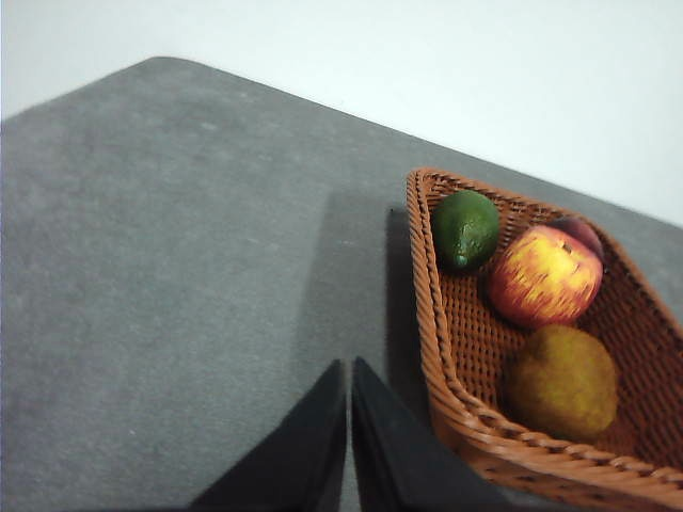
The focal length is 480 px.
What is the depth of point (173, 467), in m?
0.208
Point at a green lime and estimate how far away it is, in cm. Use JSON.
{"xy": [466, 228], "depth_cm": 36.9}
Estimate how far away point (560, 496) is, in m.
0.245
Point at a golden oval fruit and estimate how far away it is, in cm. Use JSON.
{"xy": [562, 382], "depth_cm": 25.7}
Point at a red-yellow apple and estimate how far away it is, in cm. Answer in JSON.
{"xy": [544, 275], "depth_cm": 32.5}
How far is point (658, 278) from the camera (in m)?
0.565
